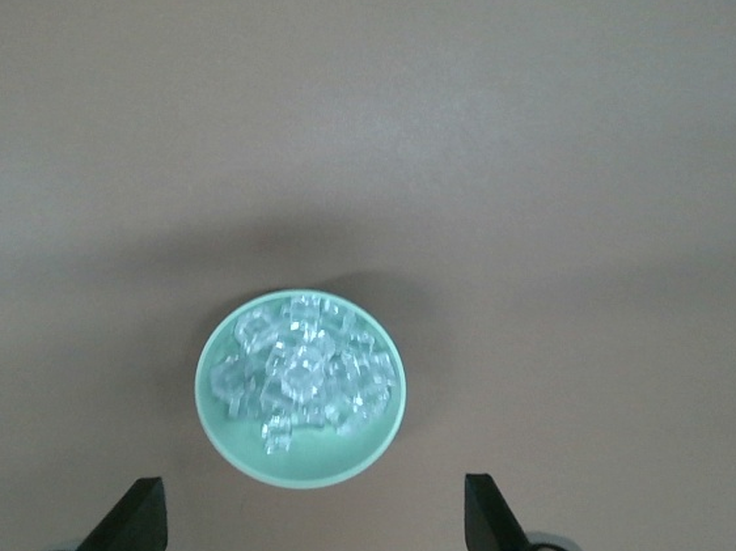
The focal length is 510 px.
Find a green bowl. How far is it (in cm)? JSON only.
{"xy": [324, 458], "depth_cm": 35.5}
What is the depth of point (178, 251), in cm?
35.5
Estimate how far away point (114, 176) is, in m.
0.343
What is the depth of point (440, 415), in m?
0.385
